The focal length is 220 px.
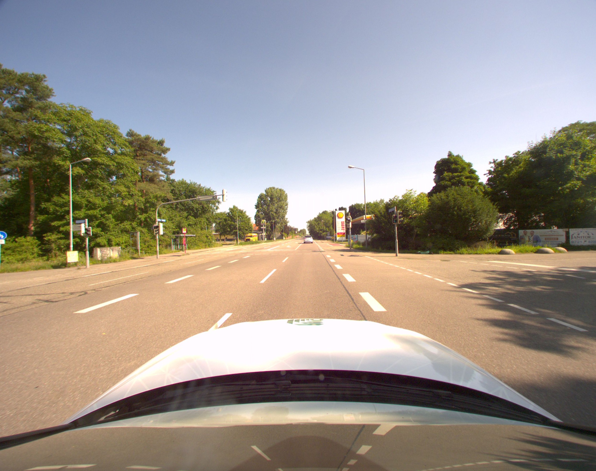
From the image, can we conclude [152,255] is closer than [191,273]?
No

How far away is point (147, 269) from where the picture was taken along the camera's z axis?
1274cm

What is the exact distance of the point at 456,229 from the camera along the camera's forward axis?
17.2 metres

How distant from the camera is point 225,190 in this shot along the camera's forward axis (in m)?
22.0

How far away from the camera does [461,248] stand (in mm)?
16534

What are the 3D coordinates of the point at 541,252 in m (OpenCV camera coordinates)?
(15.59, 1.18, 14.51)

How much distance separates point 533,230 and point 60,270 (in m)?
36.2

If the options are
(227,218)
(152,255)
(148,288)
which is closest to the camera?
(148,288)

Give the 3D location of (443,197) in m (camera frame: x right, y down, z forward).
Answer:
(10.98, -2.80, 17.31)

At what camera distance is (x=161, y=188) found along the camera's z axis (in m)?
31.4

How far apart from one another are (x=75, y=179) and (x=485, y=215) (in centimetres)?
3570

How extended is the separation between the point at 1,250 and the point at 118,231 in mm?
8235

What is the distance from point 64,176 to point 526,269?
115ft

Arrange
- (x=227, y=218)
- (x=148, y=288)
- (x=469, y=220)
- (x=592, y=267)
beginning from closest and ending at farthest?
(x=148, y=288), (x=592, y=267), (x=469, y=220), (x=227, y=218)

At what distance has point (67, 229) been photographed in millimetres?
19395

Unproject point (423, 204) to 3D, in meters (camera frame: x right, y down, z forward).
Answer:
(10.51, -2.53, 19.27)

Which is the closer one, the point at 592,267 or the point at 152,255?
the point at 592,267

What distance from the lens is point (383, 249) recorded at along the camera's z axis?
21.2 m

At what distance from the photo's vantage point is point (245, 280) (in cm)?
769

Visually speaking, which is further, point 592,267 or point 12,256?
point 12,256

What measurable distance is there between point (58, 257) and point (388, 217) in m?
29.7

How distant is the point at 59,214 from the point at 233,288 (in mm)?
23761

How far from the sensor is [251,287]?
264 inches
